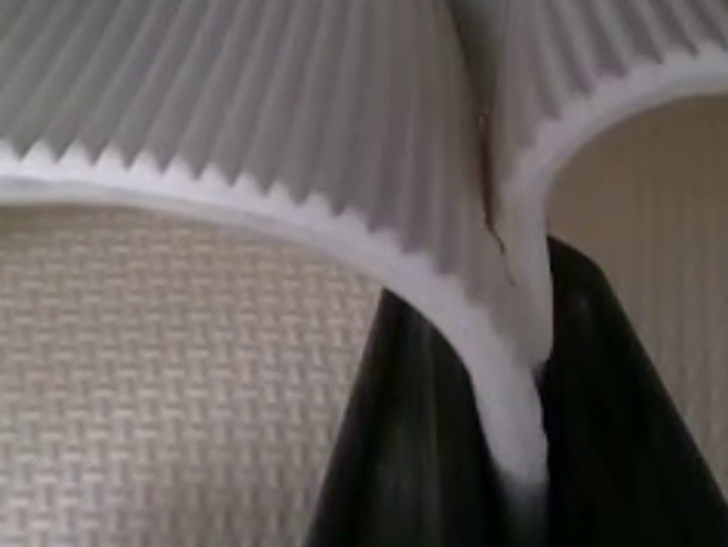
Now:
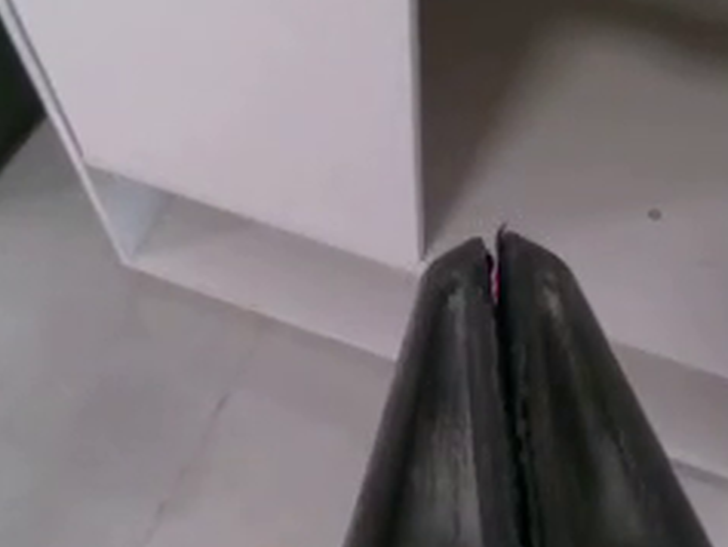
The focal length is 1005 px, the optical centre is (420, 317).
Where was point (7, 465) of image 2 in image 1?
out of view
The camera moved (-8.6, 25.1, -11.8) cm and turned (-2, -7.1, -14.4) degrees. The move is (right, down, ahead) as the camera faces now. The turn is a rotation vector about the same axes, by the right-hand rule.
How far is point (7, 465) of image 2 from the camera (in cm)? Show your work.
Match in image 1: out of view, so can't triangulate
Depth by eye: about 80.6 cm
